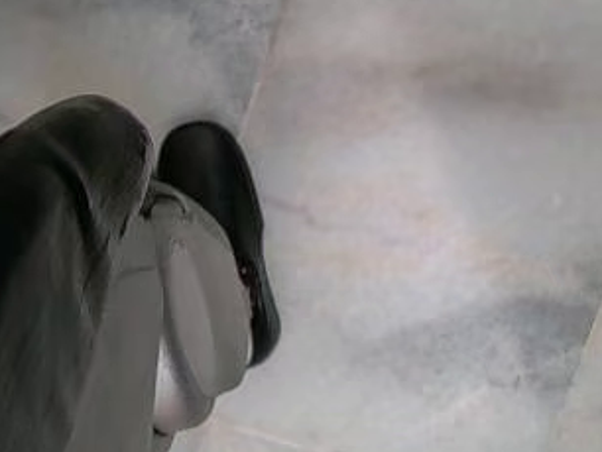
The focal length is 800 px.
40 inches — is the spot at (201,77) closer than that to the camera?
Yes
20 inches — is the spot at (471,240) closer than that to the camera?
No
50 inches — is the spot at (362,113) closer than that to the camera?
Yes
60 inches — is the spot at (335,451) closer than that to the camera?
Yes
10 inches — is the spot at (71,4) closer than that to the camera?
No
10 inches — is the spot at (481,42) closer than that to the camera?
No
